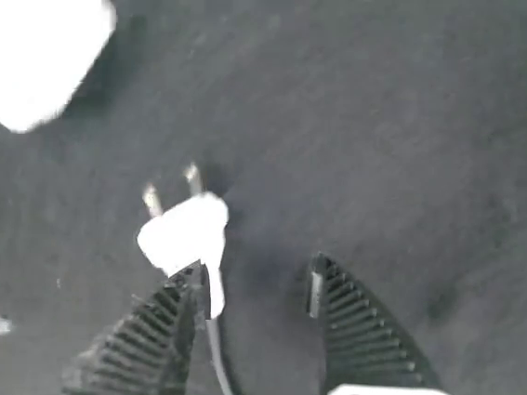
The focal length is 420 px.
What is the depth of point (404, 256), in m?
0.14
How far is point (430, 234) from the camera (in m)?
0.14
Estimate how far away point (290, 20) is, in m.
0.11
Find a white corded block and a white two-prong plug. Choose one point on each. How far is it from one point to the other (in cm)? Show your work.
White corded block: pixel (23, 53), depth ≈ 9.5 cm
White two-prong plug: pixel (180, 236), depth ≈ 13.5 cm
Offset across the image ≈ 5.2 cm
Depth offset = 13.5 - 9.5 = 4.0 cm
Total distance = √(offset across the image² + depth offset²) = √(5.2² + 4.0²) = 6.6 cm
